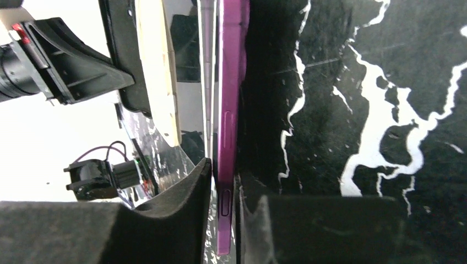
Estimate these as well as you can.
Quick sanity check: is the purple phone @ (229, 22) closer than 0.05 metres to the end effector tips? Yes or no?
no

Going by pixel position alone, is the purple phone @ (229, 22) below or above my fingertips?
above

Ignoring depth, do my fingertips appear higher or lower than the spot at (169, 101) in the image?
lower

